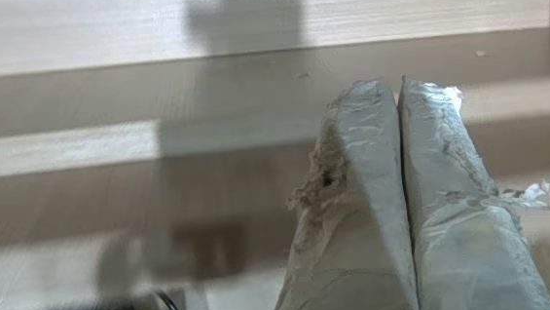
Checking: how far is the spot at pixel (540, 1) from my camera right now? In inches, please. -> approximately 15.9 in
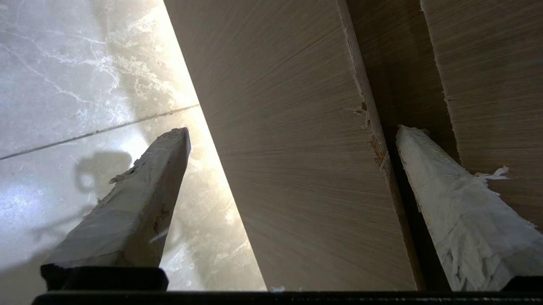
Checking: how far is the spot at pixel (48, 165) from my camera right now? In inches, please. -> approximately 16.7 in
